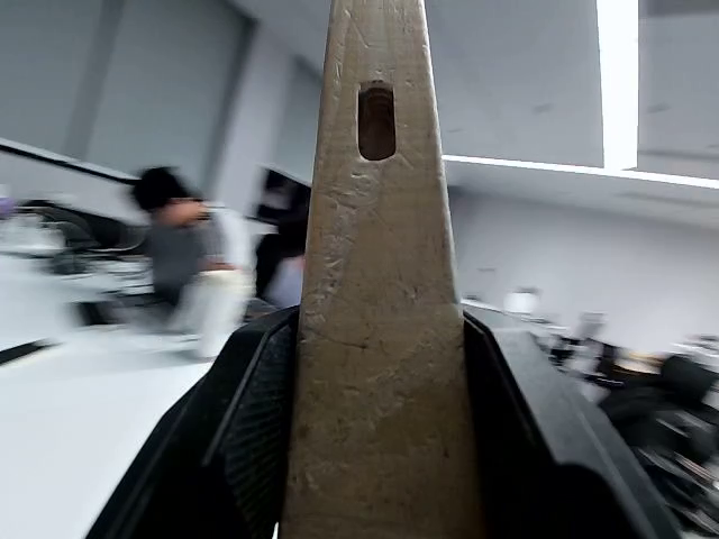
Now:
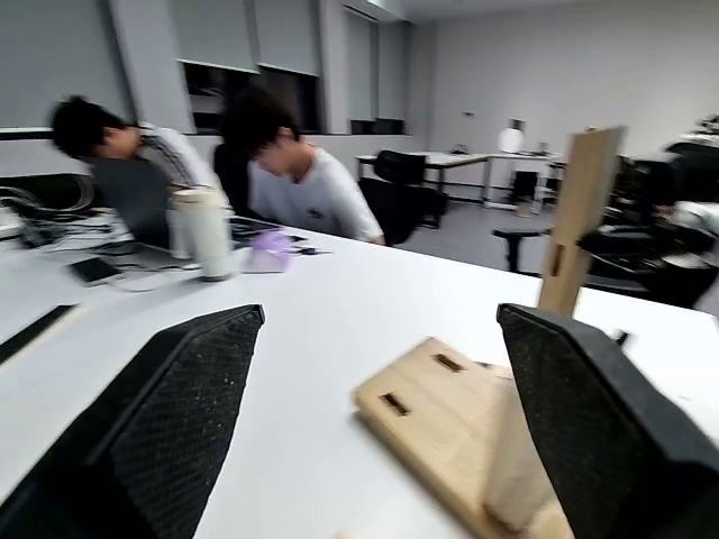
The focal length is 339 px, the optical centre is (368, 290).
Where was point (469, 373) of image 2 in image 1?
out of view
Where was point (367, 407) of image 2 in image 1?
out of view
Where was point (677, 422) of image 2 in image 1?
on the gripper
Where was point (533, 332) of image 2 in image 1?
on the gripper
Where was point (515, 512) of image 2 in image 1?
out of view
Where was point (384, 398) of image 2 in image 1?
out of view
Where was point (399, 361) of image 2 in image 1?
hidden
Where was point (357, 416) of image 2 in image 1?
out of view
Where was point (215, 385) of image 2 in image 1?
on the gripper
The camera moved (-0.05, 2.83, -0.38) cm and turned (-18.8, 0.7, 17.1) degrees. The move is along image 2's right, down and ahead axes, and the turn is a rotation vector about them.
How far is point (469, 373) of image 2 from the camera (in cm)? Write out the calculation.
Match in image 1: out of view, so can't triangulate
Estimated depth ≈ 40.0 cm
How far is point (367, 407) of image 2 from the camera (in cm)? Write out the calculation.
Match in image 1: out of view, so can't triangulate
Estimated depth ≈ 36.7 cm
